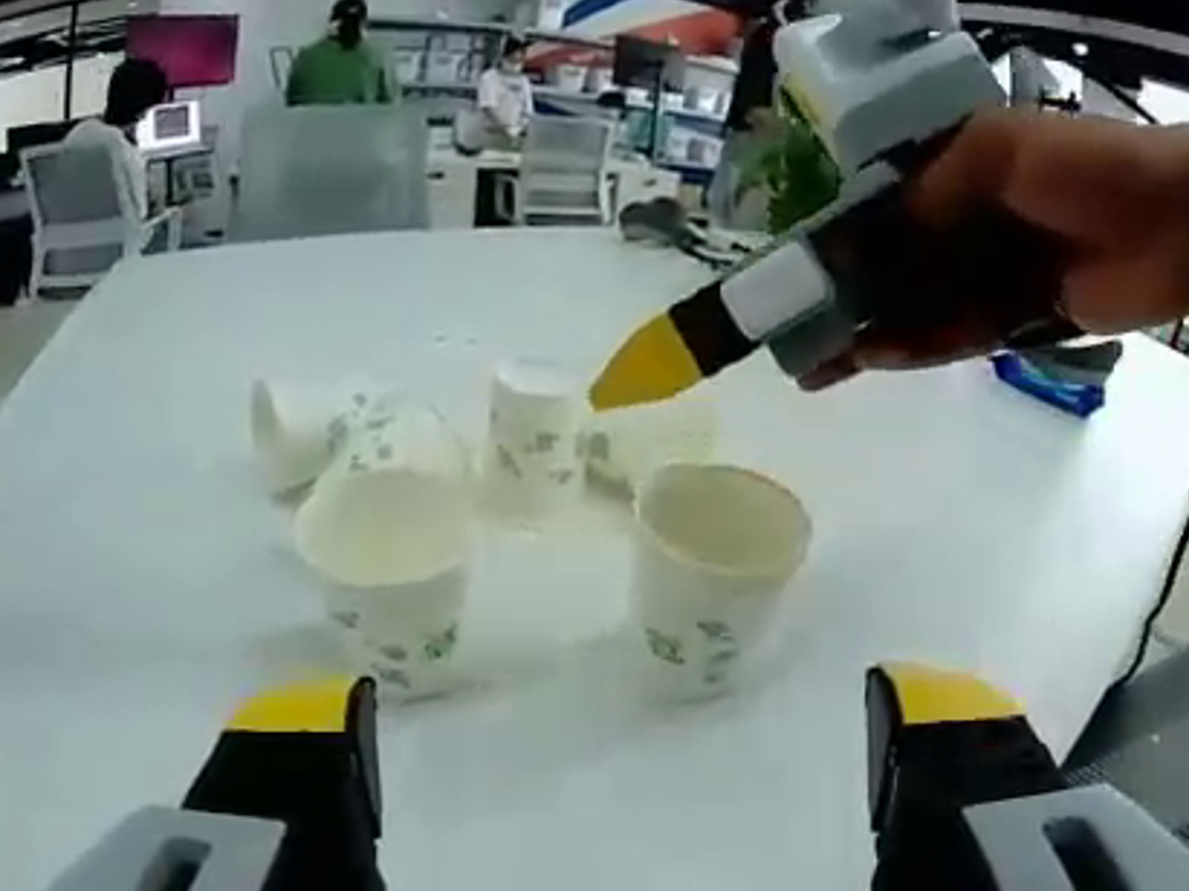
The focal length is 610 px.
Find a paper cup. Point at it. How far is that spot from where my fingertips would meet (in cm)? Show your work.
Where the fingertips would meet: at (609, 632), depth ≈ 12.4 cm
Paper cup: at (536, 403), depth ≈ 34.2 cm
Forward = object depth − fingertip depth = 34.2 − 12.4 = 21.8 cm
Right of the fingertips ≈ -4.5 cm
Down from the fingertips ≈ -4.7 cm
Straight-line distance = √(forward² + right² + down²) = √(21.8² + (-4.5)² + (-4.7)²) = 22.8 cm
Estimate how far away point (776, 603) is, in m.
0.235
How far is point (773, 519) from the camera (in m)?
0.246
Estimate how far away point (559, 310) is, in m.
0.748
